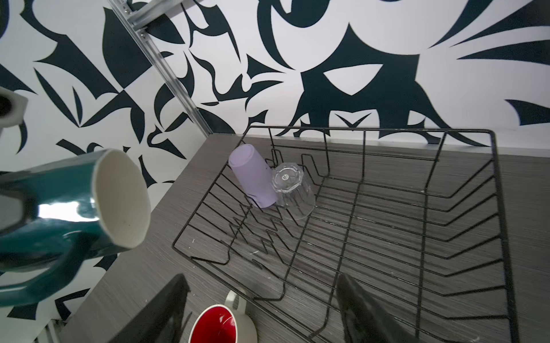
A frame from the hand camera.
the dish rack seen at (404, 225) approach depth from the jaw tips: 20.5 cm
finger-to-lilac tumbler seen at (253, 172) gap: 29.8 cm
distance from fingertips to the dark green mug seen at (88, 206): 12.7 cm
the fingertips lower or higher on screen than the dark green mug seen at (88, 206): lower
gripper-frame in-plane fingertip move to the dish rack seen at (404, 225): right 26.0 cm; down 14.8 cm
